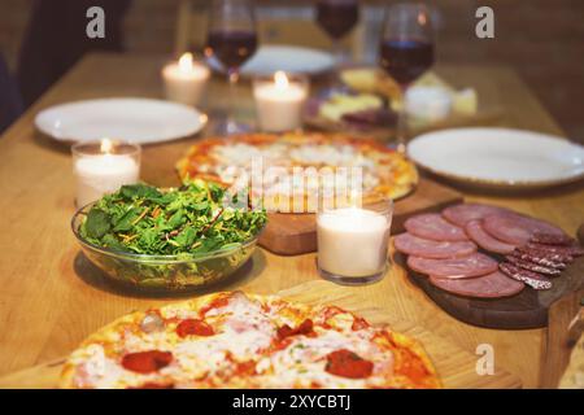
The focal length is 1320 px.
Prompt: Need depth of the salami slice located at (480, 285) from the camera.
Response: roughly 124.4 centimeters

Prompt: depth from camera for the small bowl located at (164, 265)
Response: roughly 121.3 centimeters

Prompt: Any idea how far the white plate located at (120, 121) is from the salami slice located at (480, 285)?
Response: roughly 75.6 centimeters

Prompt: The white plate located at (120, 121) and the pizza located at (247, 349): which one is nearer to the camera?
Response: the pizza

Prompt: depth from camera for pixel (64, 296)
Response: roughly 125.6 centimeters

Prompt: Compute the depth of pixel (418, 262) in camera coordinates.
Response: roughly 129.4 centimeters

